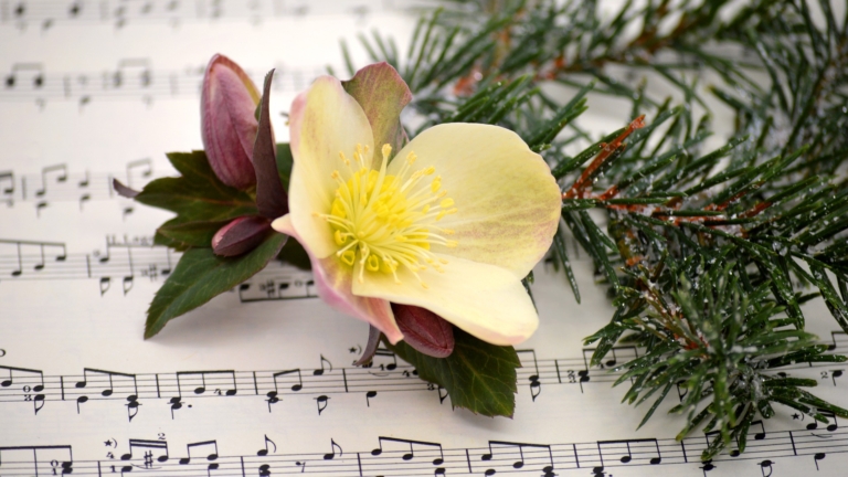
Please tell me the depth of the purple-tipped bud at (x=229, y=122) as seen from the camera.
around 7 inches

How far back from the lens is the hellebore flower at (x=417, y=218)?
around 7 inches

Please report the distance between the lens and the green leaf at (x=205, y=281).
around 7 inches

How far off is the pale yellow petal at (x=462, y=297) from the purple-tipped bud at (x=229, y=122)?
around 2 inches

Is the camera closer to the spot at pixel (x=380, y=299) than to the spot at pixel (x=103, y=273)?
yep

Tell me: the spot at pixel (x=802, y=83) or the spot at pixel (x=425, y=242), which is nearer the camera?
the spot at pixel (x=425, y=242)

Checking: how far is the pale yellow petal at (x=462, y=297) from my camera right now?
around 7 inches

